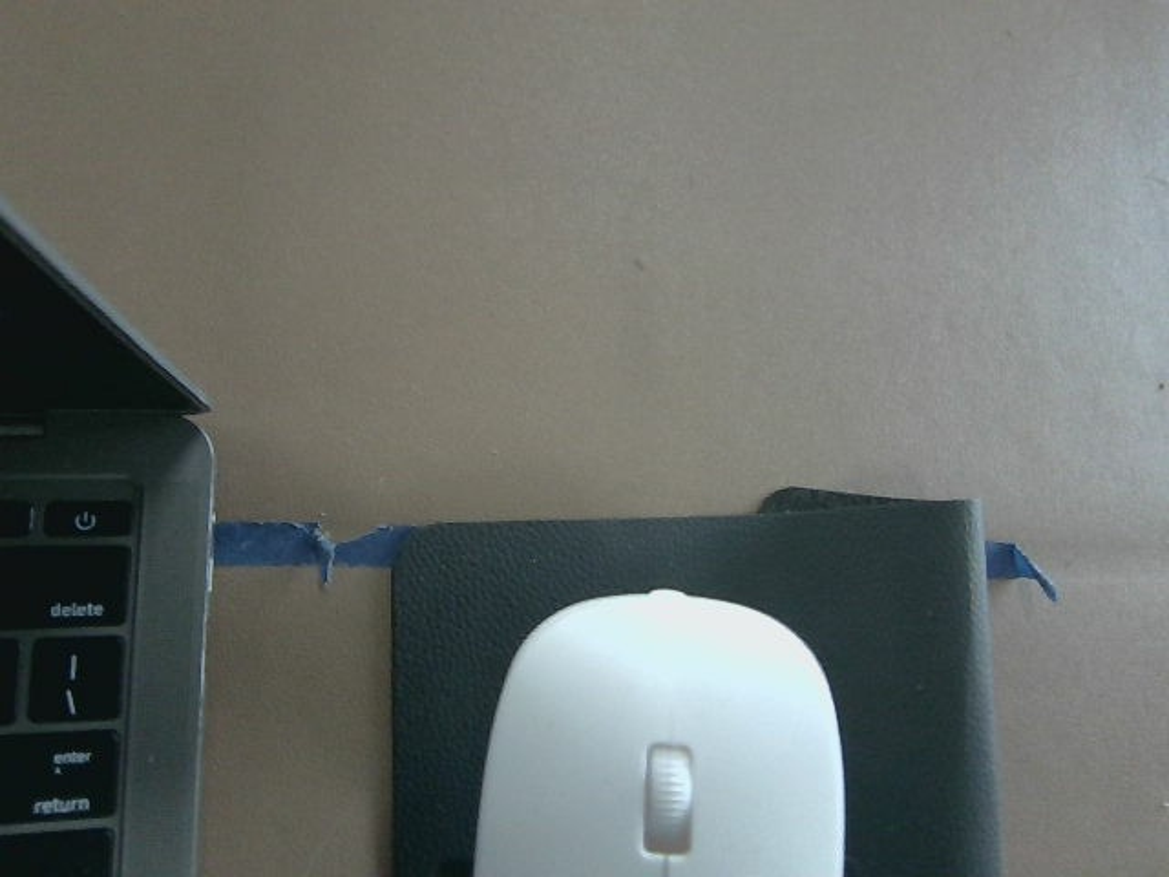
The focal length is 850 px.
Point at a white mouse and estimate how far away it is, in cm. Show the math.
Pixel: (667, 739)
Edges: (492, 733), (837, 733)
Apparent size = 837 - 492 = 345 px
Actual size ≈ 5.2 cm
Depth = focal length * actual size / apparent size = 850 * 5.2 / 345 = 12.8 cm
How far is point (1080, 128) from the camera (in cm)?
26.4
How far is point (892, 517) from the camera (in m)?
0.21
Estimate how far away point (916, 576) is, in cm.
20.6
